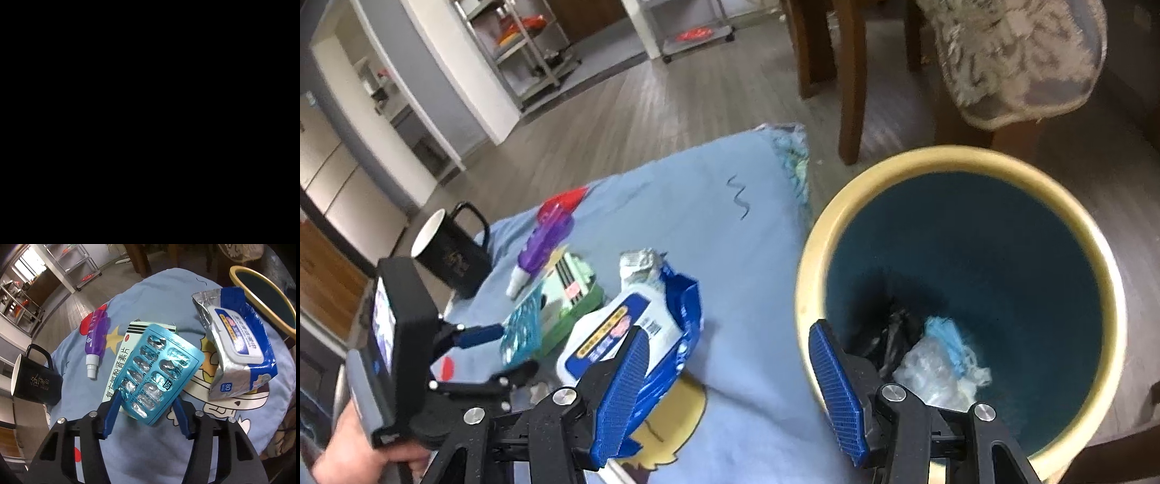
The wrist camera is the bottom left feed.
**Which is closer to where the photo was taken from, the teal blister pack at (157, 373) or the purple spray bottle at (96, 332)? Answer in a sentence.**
Of the two, the teal blister pack at (157, 373) and the purple spray bottle at (96, 332), the one nearest the camera is the teal blister pack.

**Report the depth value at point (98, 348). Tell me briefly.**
Point (98, 348) has a depth from the camera of 17.6 centimetres.

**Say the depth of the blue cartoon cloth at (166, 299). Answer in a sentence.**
Looking through the camera, the blue cartoon cloth at (166, 299) is about 18.9 centimetres away.

